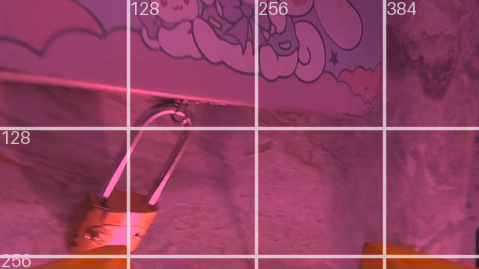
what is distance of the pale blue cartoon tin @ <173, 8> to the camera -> 8.6 centimeters
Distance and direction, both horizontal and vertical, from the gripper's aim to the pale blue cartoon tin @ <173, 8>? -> Left: 1.8 centimeters and up: 6.2 centimeters
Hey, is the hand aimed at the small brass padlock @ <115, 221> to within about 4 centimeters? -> No
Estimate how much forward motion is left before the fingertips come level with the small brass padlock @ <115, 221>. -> 3.9 centimeters
